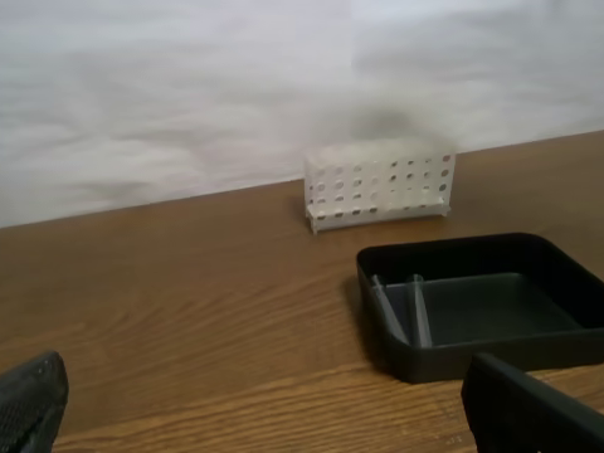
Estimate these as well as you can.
[request] if the hand moves 87 millimetres straight ahead, does it still fall short of the tray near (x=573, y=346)
Yes or no?
[reply] yes
[request] Relative to my fingertips, how far to the side is the tray?
[reply] right: 220 millimetres
